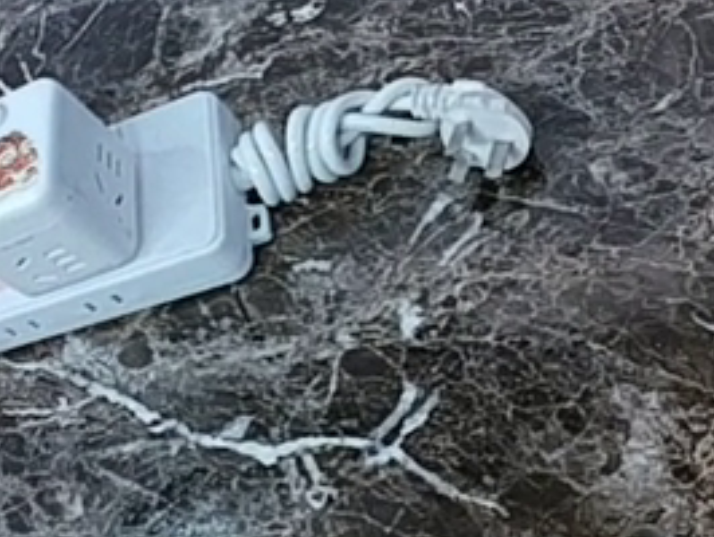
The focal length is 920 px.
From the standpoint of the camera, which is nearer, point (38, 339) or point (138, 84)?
point (38, 339)

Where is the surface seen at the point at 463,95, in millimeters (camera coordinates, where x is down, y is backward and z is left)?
(-63, -332, -39)

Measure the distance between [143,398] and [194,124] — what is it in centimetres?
11.1

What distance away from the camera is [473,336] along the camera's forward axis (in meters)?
0.318

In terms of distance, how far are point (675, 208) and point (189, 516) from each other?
0.207m

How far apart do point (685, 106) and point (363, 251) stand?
0.440 ft

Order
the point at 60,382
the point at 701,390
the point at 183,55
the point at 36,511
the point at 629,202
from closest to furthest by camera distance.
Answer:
the point at 701,390 → the point at 629,202 → the point at 36,511 → the point at 60,382 → the point at 183,55

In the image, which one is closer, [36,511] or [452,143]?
[452,143]

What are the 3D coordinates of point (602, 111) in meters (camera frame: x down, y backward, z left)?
(-0.059, -0.339, -0.094)

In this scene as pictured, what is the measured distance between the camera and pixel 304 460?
320 mm

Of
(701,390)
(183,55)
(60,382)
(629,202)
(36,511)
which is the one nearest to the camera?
(701,390)

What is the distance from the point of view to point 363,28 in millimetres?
396

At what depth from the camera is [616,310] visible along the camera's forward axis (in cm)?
30.5

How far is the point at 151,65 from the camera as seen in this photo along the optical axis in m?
0.435

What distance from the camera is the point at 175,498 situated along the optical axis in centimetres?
33.1

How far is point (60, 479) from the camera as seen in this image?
352 millimetres

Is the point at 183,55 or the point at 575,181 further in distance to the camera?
the point at 183,55

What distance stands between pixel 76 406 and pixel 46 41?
219 millimetres

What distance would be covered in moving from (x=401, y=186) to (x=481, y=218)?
3.6cm

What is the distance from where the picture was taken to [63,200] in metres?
0.300

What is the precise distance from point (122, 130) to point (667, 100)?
0.725 ft

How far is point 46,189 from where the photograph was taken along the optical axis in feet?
0.971

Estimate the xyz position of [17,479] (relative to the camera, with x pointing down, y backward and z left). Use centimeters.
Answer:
(8.9, -35.8, 14.0)
